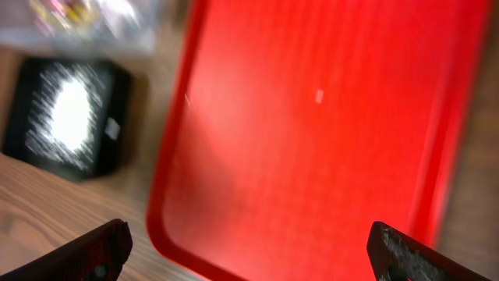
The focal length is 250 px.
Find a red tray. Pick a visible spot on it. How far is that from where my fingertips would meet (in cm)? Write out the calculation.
Where the fingertips would meet: at (246, 232), depth ≈ 9.5 cm
Red tray: at (313, 117), depth ≈ 26.9 cm
Forward = object depth − fingertip depth = 26.9 − 9.5 = 17.4 cm
Right of the fingertips ≈ 7.0 cm
Down from the fingertips ≈ -5.8 cm
Straight-line distance = √(forward² + right² + down²) = √(17.4² + 7.0² + (-5.8)²) = 19.6 cm
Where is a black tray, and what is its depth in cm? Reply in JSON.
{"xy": [70, 117], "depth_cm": 43.5}
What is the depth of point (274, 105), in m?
0.288
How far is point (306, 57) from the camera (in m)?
0.279
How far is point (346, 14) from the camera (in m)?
0.265
